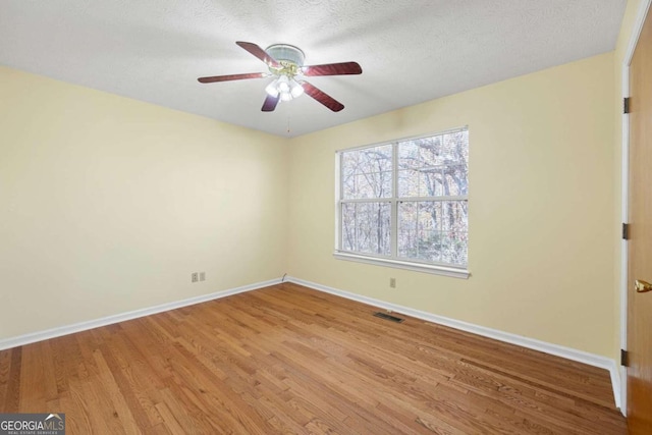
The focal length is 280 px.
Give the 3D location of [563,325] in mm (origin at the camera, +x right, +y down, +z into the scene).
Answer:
(2036, 924, 2367)

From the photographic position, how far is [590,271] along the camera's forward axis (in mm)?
2260

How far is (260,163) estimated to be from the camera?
14.6 feet

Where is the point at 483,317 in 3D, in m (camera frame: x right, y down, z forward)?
(1.59, 1.01, 2.79)

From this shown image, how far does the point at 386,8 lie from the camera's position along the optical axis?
5.71ft

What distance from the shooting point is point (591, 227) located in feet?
7.40

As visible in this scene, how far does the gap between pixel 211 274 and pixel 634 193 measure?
4180 mm

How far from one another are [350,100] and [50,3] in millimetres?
2486

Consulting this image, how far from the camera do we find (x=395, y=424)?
1.63m

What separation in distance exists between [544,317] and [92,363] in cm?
385

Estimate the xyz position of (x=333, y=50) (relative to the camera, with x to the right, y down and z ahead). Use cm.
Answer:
(6, -133, 220)

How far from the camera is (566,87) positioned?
7.69 ft

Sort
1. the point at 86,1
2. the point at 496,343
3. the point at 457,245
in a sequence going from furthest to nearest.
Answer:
1. the point at 457,245
2. the point at 496,343
3. the point at 86,1

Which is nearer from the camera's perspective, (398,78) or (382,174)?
(398,78)

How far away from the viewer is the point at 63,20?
1855mm

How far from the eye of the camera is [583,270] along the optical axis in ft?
7.50

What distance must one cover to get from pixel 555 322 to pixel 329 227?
279 centimetres

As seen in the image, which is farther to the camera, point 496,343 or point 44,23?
point 496,343

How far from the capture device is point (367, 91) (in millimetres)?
2949

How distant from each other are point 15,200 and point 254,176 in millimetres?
2561

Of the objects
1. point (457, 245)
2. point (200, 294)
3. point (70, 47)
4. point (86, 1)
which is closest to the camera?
point (86, 1)

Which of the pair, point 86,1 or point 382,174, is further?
point 382,174

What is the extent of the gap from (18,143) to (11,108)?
0.30 meters
